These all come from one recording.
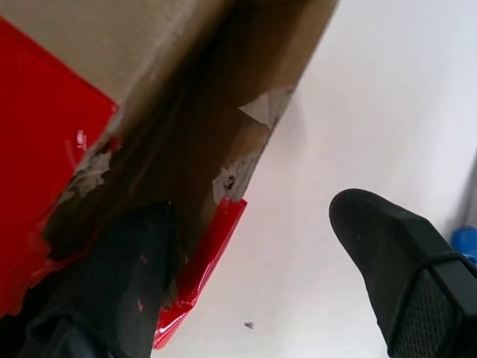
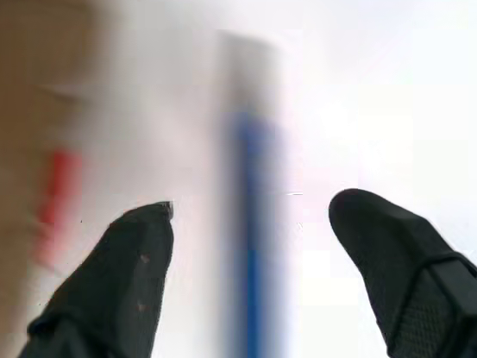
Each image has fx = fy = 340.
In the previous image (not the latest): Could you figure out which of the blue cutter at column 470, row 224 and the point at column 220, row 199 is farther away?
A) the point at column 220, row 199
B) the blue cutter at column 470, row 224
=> B
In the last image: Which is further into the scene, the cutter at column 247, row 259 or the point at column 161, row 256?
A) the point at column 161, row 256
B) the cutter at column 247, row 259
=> B
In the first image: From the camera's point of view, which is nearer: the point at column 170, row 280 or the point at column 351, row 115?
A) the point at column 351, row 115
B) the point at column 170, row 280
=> B
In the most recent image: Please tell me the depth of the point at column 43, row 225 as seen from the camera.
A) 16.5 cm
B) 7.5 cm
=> A
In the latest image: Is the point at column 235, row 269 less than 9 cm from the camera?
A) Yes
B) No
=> B
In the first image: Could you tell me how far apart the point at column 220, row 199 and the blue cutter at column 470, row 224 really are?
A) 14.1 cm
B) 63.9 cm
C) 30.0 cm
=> A
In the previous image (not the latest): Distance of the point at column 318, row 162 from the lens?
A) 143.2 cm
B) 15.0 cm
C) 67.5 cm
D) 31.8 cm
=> B
